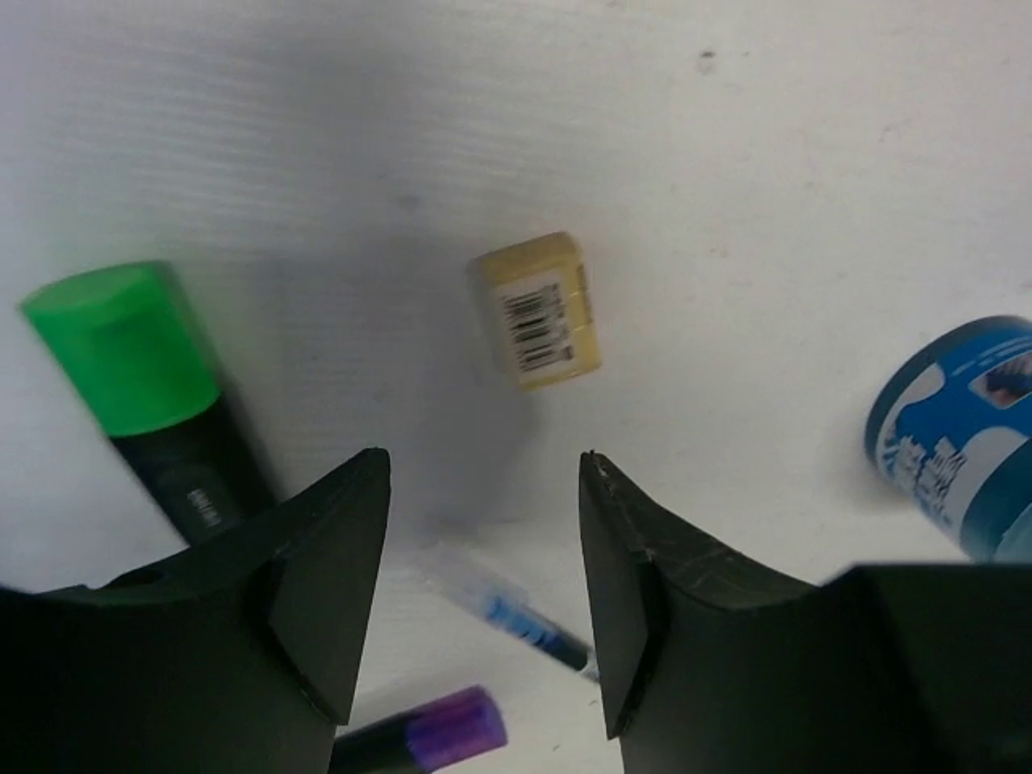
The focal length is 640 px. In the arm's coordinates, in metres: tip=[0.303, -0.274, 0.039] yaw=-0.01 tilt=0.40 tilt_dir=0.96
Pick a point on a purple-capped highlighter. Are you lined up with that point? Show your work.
Purple-capped highlighter: pixel (453, 729)
Where the gripper would land: (463, 407)
Error right in the picture ≈ -0.011 m
Error up in the picture ≈ -0.137 m
Picture right, in the arm's axes = (cos(yaw), sin(yaw)) = (cos(-0.01), sin(-0.01)) = (1.000, -0.010)
Picture up, in the arm's axes = (-sin(yaw), cos(yaw)) = (0.010, 1.000)
Move = error right × picture right + error up × picture up = -0.011 × (1.000, -0.010) + (-0.137) × (0.010, 1.000) = (-0.012, -0.137) m
New position = tip + move = (0.303, -0.274) + (-0.012, -0.137) = (0.291, -0.411) m
Length of the move = √((-0.012)² + (-0.137)²) = 0.138 m
Lined up (within 0.02 m)? 0.138 ≥ 0.02, so no
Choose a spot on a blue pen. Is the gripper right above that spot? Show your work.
Blue pen: pixel (489, 597)
Where the gripper would land: (463, 407)
Error right in the picture ≈ 0.006 m
Error up in the picture ≈ -0.077 m
Picture right, in the arm's axes = (cos(yaw), sin(yaw)) = (cos(-0.01), sin(-0.01)) = (1.000, -0.010)
Picture up, in the arm's axes = (-sin(yaw), cos(yaw)) = (0.010, 1.000)
Move = error right × picture right + error up × picture up = 0.006 × (1.000, -0.010) + (-0.077) × (0.010, 1.000) = (0.005, -0.077) m
New position = tip + move = (0.303, -0.274) + (0.005, -0.077) = (0.308, -0.351) m
Length of the move = √(0.005² + (-0.077)²) = 0.077 m
Lined up (within 0.02 m)? 0.077 ≥ 0.02, so no
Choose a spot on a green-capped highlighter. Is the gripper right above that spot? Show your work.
Green-capped highlighter: pixel (120, 329)
Where the gripper would land: (463, 407)
Error right in the picture ≈ -0.071 m
Error up in the picture ≈ 0.037 m
Picture right, in the arm's axes = (cos(yaw), sin(yaw)) = (cos(-0.01), sin(-0.01)) = (1.000, -0.010)
Picture up, in the arm's axes = (-sin(yaw), cos(yaw)) = (0.010, 1.000)
Move = error right × picture right + error up × picture up = -0.071 × (1.000, -0.010) + 0.037 × (0.010, 1.000) = (-0.071, 0.038) m
New position = tip + move = (0.303, -0.274) + (-0.071, 0.038) = (0.232, -0.236) m
Length of the move = √((-0.071)² + 0.038²) = 0.081 m
Lined up (within 0.02 m)? 0.081 ≥ 0.02, so no
